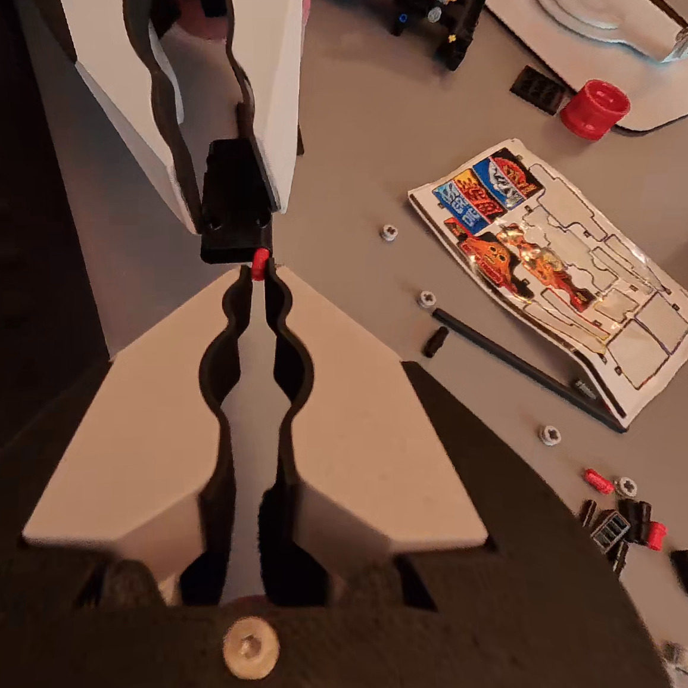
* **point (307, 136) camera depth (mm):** 251
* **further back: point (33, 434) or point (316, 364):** point (316, 364)
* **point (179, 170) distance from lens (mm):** 143
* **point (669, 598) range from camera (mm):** 213
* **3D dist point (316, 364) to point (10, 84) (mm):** 203
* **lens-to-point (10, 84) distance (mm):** 181
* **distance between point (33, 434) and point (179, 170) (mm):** 101
